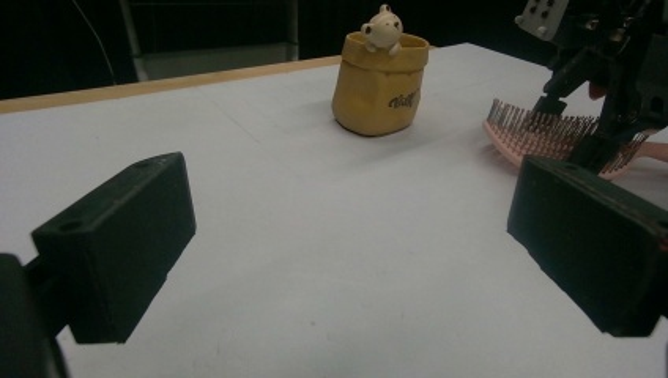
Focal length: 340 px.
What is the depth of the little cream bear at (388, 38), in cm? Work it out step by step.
Actual span ≈ 3.3 cm
Edges: (369, 20), (400, 48)
Apparent span = √((400 - 369)² + (48 - 20)²) = 42 px
Depth = focal length × actual span / apparent span = 340 × 3.3 / 42 = 26.7 cm
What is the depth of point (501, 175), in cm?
27.8
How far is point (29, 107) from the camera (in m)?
0.336
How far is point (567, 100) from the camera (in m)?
0.445
